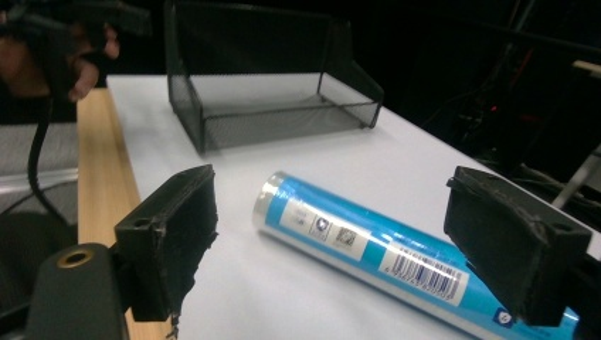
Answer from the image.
which of point (193, 183) and point (267, 21) does the camera see from farther away
Answer: Point (267, 21) sits farther back.
Need the camera-distance difference: point (389, 230) minus point (569, 259).
Answer: 0.187 m.
Quick check: how far is point (267, 21) from point (173, 262)?
Answer: About 0.520 m.
Checking: how far is point (210, 281) from my camera right now?
Answer: I'd say 0.252 m.
Please compare point (173, 262) and point (382, 250) and say which is nearer to the camera.
Answer: Point (173, 262) is nearer.
